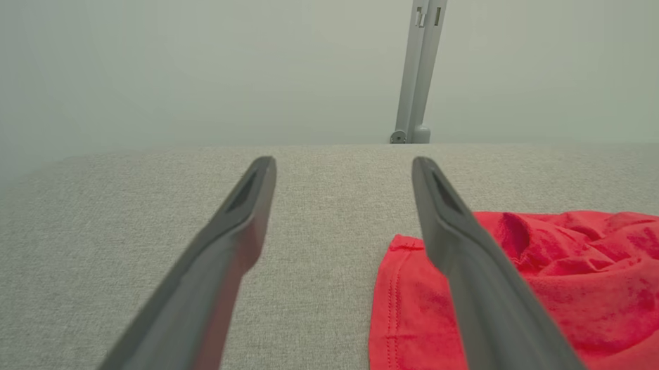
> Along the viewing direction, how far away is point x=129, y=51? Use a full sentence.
In camera coordinates, point x=129, y=51 has a depth of 61.7cm.
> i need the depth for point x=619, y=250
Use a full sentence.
Point x=619, y=250 is at a depth of 24.9cm.
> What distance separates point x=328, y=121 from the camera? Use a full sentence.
Along the camera's viewing axis, point x=328, y=121 is 73.9cm out.
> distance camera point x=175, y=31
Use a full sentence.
The depth of point x=175, y=31 is 60.5cm.
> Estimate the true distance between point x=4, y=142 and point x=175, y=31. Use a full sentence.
The vector from point x=4, y=142 to point x=175, y=31 has a length of 46.2cm.
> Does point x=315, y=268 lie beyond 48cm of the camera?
no
